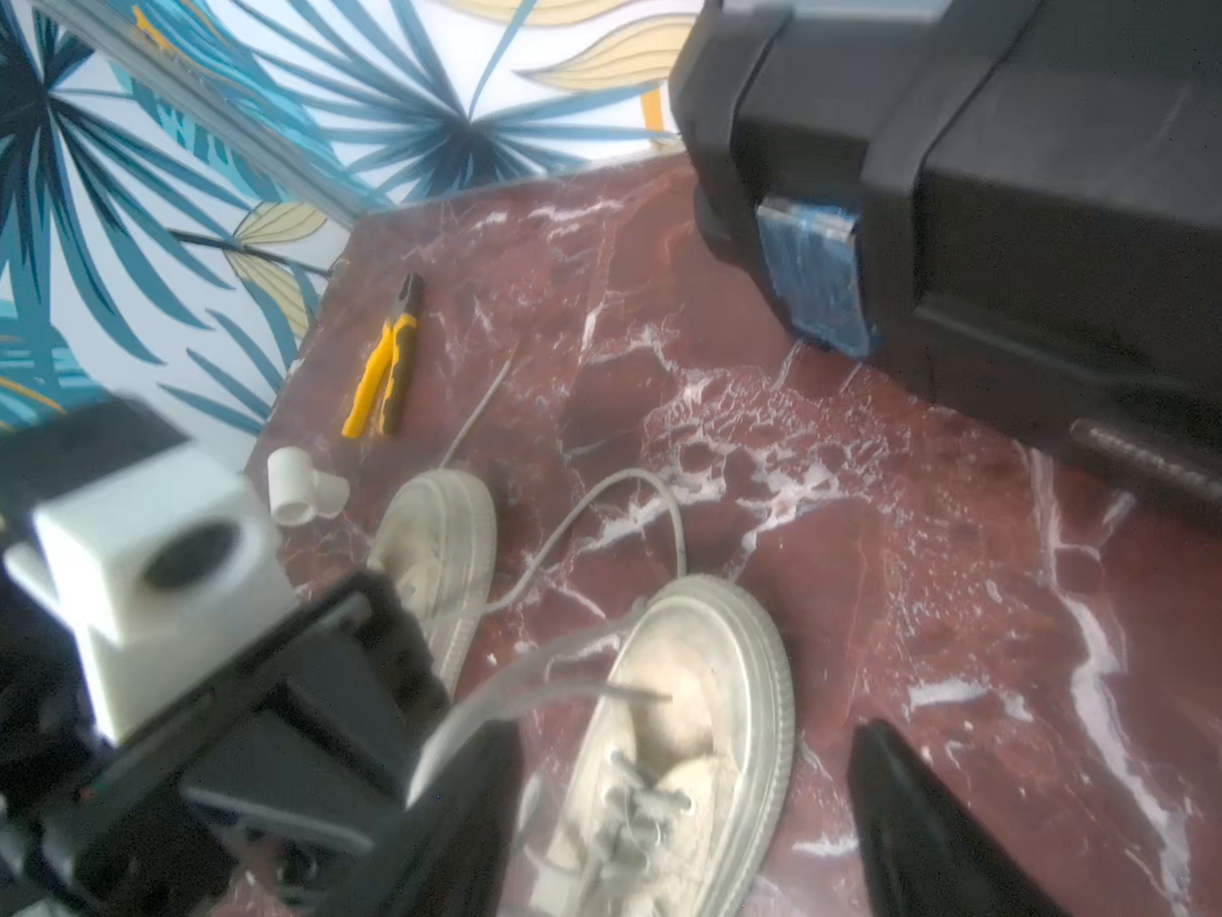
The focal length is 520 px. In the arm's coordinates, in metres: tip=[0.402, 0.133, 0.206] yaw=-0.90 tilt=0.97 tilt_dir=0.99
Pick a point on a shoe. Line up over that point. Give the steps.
Shoe: at (675, 791)
Spot straight below the gripper: (845, 724)
Offset right in the image ≈ -0.072 m
Offset up in the image ≈ -0.026 m
Image right, in the arm's axes = (cos(yaw), sin(yaw)) = (cos(-0.90), sin(-0.90)) = (0.622, -0.783)
Image up, in the arm's axes = (-sin(yaw), cos(yaw)) = (0.783, 0.622)
Move = offset right × image right + offset up × image up = -0.072 × (0.622, -0.783) + (-0.026) × (0.783, 0.622) = (-0.065, 0.040) m
New position = tip + move = (0.402, 0.133) + (-0.065, 0.040) = (0.337, 0.173) m
Distance to move = √((-0.065)² + 0.040²) = 0.076 m
Already lined up (within 0.02 m)? 0.076 ≥ 0.02, so no
